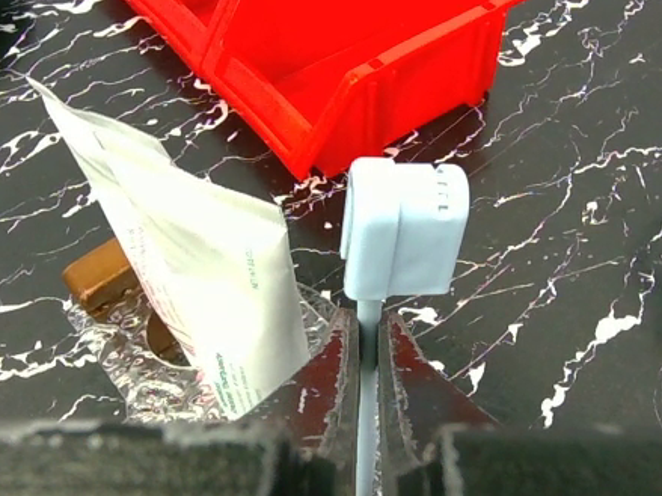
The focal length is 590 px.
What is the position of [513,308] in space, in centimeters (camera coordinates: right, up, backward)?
(9.9, -3.3, -31.4)

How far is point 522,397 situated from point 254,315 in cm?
18.8

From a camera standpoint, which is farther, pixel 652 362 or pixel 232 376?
pixel 652 362

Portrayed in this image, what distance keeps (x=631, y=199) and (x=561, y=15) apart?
0.661 feet

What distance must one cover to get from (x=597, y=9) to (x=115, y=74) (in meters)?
0.391

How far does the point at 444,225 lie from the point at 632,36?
1.455 ft

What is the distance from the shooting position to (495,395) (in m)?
0.286

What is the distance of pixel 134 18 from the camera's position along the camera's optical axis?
0.496 metres

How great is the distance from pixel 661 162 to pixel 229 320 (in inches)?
13.24

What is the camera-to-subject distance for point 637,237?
1.106 ft

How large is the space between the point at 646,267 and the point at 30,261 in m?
0.354

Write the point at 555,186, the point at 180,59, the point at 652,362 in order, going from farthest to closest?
1. the point at 180,59
2. the point at 555,186
3. the point at 652,362

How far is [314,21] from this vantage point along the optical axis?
0.418 meters

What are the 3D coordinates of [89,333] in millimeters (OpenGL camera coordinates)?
(-94, -34, -238)

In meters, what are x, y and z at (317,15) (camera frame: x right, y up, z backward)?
(-0.009, 0.163, -0.416)

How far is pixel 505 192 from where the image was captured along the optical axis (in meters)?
0.363

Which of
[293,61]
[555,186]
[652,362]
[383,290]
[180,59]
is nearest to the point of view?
[383,290]

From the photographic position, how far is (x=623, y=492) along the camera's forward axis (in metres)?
0.031

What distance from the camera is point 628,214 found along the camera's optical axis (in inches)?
13.68

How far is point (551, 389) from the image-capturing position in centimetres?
28.5

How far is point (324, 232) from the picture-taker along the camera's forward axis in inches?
13.86

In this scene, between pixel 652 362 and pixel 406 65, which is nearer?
pixel 652 362

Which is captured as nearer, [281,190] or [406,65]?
[406,65]
